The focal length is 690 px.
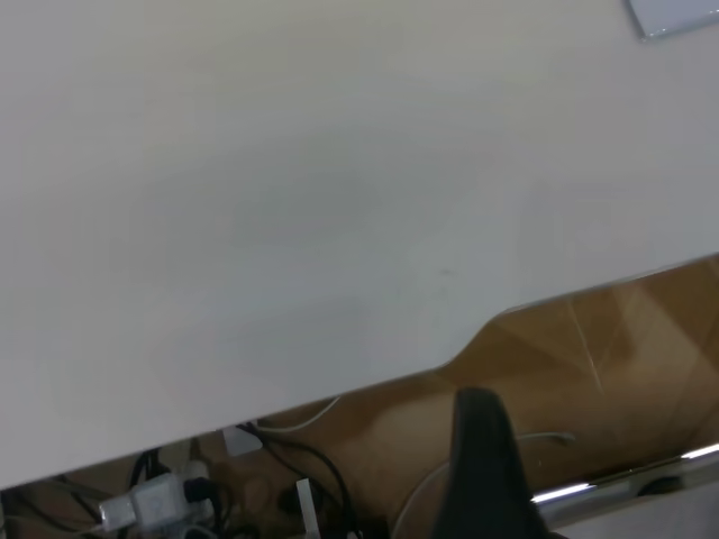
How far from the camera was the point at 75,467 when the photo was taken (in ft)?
1.386

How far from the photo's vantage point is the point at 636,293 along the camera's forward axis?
1.229 meters

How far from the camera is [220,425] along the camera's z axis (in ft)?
1.408

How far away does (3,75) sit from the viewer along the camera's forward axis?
0.486 m

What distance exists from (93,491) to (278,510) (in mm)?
314

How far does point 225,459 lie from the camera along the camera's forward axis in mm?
1174

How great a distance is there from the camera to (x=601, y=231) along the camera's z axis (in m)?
0.464

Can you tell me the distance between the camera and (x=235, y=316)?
1.464ft

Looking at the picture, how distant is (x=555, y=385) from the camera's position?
47.06 inches

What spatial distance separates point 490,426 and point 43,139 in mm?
453

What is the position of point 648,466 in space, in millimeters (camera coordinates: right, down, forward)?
(392, 264, 968)

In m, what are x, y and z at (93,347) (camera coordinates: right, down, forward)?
(-0.174, 0.044, 0.441)

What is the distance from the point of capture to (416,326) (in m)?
0.446

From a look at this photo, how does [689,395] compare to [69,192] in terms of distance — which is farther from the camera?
[689,395]

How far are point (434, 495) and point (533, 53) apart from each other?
848mm

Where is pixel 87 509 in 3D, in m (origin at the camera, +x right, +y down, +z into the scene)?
(-0.470, 0.389, 1.166)

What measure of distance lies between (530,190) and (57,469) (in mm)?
351

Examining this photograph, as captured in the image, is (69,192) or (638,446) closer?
(69,192)

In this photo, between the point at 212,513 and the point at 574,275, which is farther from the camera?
the point at 212,513

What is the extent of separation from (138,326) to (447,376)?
821mm

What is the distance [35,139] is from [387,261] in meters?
0.254
